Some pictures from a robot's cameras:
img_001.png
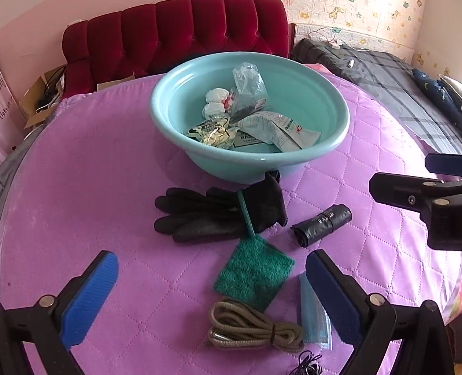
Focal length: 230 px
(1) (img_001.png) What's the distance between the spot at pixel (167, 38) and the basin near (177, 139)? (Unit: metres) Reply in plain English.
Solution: Straight line: 1.033 metres.
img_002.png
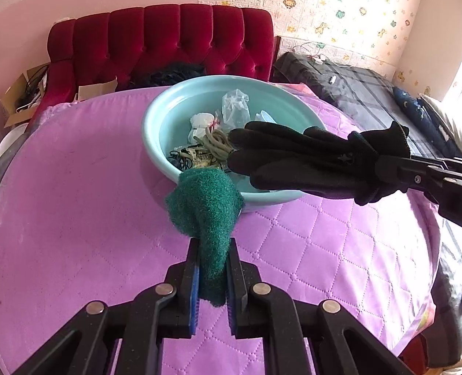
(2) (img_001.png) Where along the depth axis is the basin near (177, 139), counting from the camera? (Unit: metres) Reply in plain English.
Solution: Depth: 0.218 metres.
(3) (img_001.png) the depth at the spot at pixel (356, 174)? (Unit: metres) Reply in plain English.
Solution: 0.316 metres, roughly.
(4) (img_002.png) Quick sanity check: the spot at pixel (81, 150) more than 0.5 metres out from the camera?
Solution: no
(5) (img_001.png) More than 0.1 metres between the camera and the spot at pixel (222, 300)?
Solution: yes
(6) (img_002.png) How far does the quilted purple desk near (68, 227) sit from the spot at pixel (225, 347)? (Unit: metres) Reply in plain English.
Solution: Around 0.265 metres, point to point.
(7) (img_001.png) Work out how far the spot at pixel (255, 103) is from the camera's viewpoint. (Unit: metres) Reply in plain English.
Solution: About 0.333 metres from the camera.
